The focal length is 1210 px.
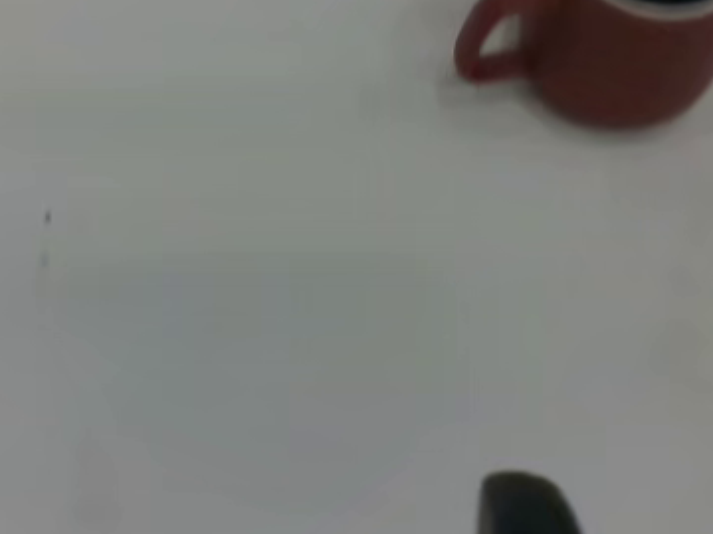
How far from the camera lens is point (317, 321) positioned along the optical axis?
1.734 ft

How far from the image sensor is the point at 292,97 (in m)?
0.580

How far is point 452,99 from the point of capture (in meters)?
0.582

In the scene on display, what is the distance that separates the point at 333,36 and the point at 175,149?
0.324ft

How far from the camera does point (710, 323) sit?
1.751 ft

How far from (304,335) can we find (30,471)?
0.420ft

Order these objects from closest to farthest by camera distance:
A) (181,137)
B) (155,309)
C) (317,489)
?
(317,489), (155,309), (181,137)

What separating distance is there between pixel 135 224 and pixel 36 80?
0.312 ft

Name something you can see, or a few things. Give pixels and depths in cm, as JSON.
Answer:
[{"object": "red cup", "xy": [646, 12], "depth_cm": 49.5}]

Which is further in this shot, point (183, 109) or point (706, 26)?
point (183, 109)

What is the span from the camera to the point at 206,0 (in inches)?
23.81

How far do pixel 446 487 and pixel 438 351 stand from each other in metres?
0.060

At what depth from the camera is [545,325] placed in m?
0.531

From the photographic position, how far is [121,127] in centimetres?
57.0

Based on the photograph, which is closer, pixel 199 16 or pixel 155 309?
pixel 155 309

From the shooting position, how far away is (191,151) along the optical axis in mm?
565

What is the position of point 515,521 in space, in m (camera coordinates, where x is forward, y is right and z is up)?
(0.114, 0.015, -0.024)

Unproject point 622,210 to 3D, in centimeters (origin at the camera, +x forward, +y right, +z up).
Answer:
(55.8, 12.1, 2.6)
